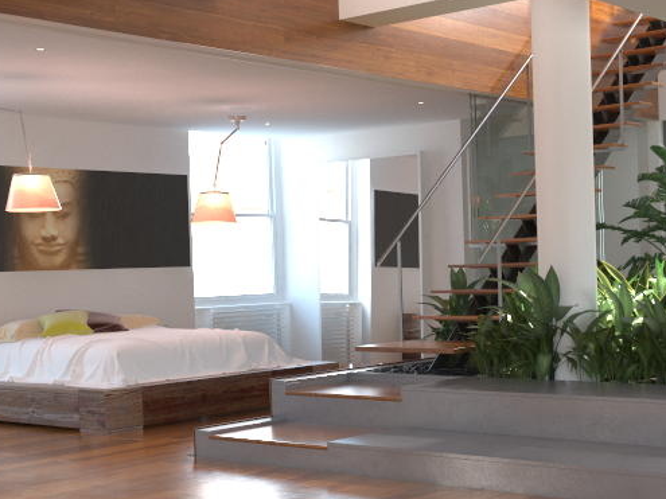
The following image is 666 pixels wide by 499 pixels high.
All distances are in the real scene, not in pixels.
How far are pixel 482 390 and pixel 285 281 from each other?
651cm

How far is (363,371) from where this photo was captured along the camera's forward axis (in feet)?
24.8

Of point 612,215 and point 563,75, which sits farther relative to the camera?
point 612,215

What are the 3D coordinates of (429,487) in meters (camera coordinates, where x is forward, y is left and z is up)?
(5.45, -0.45, -1.10)

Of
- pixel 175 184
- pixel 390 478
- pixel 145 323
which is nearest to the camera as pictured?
pixel 390 478

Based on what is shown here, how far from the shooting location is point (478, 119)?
8.80m

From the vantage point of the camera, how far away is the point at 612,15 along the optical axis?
10.1 meters

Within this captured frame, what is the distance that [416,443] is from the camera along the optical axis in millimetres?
5822

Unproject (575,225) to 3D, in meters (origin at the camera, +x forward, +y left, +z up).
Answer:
(6.47, -1.33, 0.13)

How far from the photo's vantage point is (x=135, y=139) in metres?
10.9

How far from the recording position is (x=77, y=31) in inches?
249

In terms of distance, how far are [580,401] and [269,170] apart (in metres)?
7.19

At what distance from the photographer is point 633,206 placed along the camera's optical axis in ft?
31.6

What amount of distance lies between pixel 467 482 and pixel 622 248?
543 cm

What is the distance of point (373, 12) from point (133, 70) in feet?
5.49

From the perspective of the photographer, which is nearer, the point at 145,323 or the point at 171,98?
the point at 171,98

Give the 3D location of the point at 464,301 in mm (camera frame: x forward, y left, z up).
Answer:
(8169, -909, -362)

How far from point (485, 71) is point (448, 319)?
2.06 meters

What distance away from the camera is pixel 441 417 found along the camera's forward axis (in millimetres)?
6243

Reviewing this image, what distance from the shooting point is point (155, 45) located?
22.1 feet

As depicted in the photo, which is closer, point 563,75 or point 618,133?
point 563,75

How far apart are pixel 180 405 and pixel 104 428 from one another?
24.4 inches

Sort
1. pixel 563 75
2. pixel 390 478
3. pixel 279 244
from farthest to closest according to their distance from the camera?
pixel 279 244
pixel 563 75
pixel 390 478
